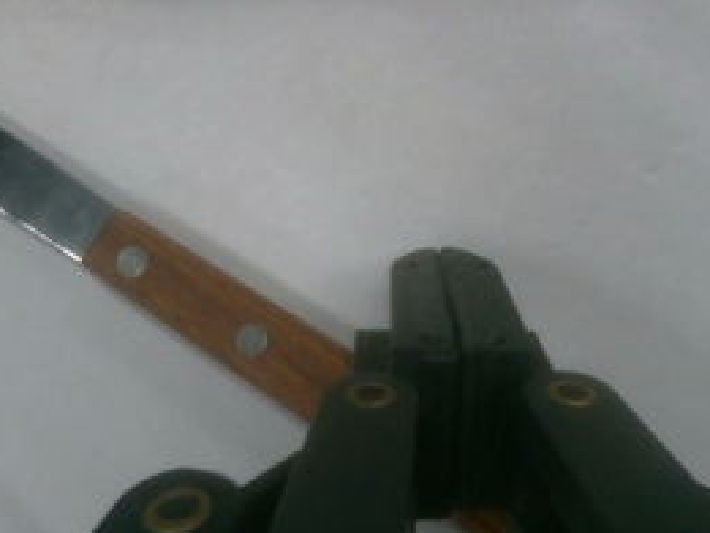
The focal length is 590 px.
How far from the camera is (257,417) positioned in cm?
11.5

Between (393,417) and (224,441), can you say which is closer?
(393,417)

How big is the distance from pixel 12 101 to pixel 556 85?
0.12 m

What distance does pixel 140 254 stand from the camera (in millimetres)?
98

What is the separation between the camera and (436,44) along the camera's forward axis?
123 millimetres

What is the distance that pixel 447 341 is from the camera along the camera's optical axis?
0.253 feet

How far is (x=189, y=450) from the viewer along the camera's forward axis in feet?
0.39

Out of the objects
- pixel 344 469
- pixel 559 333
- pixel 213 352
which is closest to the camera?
pixel 344 469

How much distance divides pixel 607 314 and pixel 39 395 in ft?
0.38

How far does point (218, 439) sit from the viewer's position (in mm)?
120

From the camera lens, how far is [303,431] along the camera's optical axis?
0.336 ft

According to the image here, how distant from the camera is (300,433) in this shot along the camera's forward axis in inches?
4.09

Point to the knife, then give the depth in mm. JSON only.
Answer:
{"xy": [137, 267], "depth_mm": 98}

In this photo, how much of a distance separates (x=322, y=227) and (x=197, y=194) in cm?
2.7

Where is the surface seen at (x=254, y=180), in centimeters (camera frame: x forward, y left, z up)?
(12.4, 2.1, 1.8)

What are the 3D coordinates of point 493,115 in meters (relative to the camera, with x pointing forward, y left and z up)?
(0.120, -0.029, 0.031)
